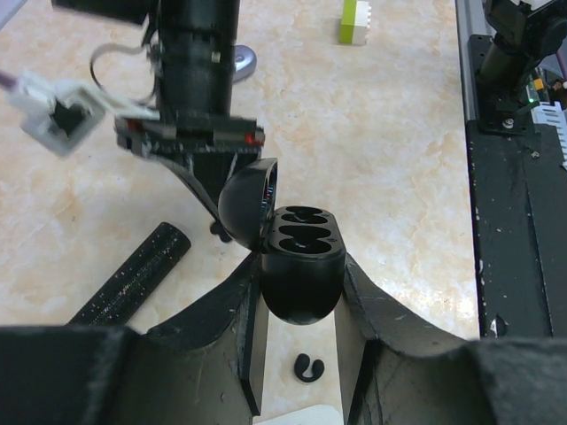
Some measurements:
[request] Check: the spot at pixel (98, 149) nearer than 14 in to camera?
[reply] No.
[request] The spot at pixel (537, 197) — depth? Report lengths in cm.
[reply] Approx. 42.7 cm.
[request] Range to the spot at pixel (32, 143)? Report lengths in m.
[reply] Approx. 0.488 m.
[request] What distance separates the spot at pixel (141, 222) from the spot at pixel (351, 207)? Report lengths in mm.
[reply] Approx. 233 mm.
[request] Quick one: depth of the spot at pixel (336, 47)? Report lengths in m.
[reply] Approx. 0.576 m.
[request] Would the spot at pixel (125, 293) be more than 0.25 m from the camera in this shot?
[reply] Yes.
